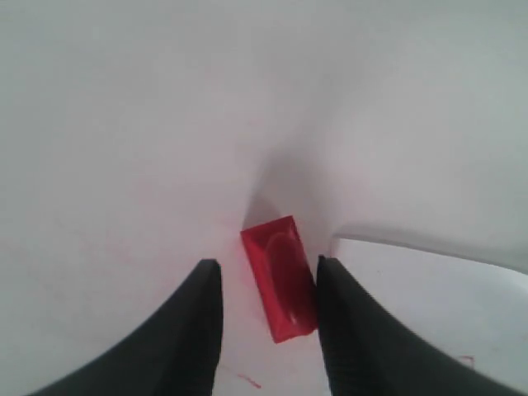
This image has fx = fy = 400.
fingertips to the stamp seen at 280,276: 14 mm.
